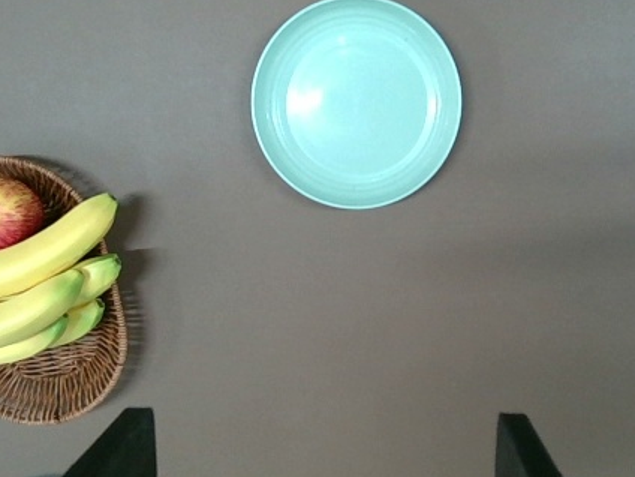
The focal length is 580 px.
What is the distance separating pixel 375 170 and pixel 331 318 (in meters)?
0.162

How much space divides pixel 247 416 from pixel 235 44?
0.388m

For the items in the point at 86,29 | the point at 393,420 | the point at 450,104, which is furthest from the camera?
the point at 393,420

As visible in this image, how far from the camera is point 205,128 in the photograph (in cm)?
58.5

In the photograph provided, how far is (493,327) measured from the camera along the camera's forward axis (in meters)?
0.597

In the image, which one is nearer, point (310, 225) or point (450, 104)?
point (450, 104)

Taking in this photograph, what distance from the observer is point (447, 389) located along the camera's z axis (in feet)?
2.017

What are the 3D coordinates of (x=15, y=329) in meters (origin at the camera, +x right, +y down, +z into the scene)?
(-0.265, 0.080, 0.534)

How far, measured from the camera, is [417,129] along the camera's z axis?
22.05 inches

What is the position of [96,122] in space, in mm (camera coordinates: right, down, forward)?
(-219, -116, 594)

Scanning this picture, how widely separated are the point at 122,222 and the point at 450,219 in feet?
1.100

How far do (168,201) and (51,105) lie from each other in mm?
148

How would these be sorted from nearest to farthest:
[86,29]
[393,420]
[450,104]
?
1. [450,104]
2. [86,29]
3. [393,420]

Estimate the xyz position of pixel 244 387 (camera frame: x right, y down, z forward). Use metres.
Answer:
(-0.077, 0.160, 0.636)

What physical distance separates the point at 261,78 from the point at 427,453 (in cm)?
43.1

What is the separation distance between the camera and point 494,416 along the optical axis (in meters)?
0.616

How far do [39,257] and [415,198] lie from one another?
35.3cm

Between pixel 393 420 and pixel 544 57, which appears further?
pixel 393 420

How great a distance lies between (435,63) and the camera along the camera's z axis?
538 mm

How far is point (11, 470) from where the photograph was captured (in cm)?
68.0

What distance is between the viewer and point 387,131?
564 millimetres

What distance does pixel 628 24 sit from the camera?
1.737 ft
